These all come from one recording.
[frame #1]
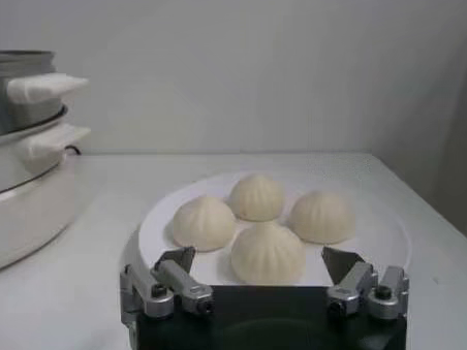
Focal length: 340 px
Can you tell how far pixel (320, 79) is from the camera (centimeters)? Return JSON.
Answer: {"result_cm": 68.4}
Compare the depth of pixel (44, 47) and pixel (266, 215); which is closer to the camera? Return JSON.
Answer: {"result": "pixel (266, 215)"}
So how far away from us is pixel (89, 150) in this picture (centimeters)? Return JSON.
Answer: {"result_cm": 74.5}
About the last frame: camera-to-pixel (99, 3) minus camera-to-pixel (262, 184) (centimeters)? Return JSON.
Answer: {"result_cm": 17.7}
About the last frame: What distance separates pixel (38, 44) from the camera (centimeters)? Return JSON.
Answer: {"result_cm": 66.6}
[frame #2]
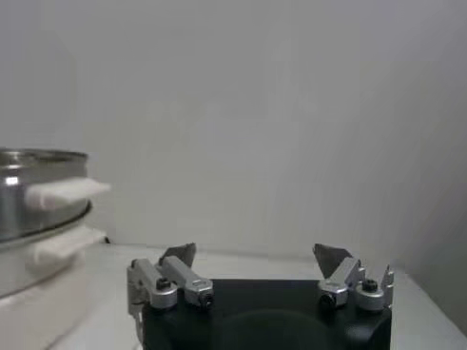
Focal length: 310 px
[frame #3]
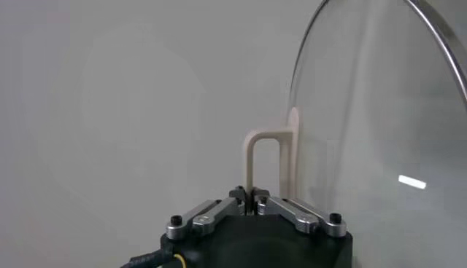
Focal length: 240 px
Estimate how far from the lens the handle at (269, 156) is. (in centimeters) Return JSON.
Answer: {"result_cm": 54.7}
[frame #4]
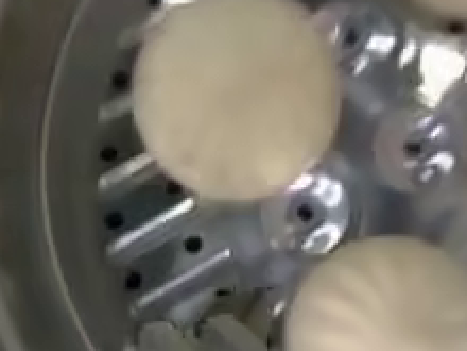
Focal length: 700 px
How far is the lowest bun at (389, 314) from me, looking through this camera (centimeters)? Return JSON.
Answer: {"result_cm": 25.3}
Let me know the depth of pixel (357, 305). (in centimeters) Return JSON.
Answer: {"result_cm": 25.6}
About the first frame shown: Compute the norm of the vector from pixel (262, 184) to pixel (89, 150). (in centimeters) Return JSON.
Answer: {"result_cm": 45.9}
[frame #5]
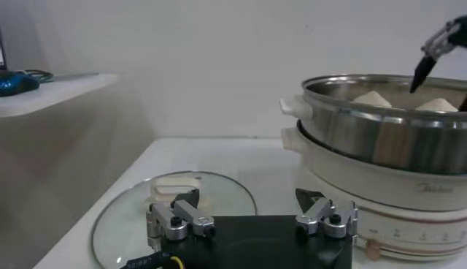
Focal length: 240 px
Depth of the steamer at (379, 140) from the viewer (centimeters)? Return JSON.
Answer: {"result_cm": 28.2}
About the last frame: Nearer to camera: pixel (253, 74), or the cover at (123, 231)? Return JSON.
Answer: {"result": "cover at (123, 231)"}
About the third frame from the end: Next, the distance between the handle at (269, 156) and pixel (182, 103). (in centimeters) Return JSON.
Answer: {"result_cm": 23.4}
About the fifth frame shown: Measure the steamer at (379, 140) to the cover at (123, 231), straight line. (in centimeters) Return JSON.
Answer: {"result_cm": 40.7}
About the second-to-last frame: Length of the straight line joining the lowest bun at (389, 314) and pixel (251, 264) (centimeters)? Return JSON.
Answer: {"result_cm": 5.8}
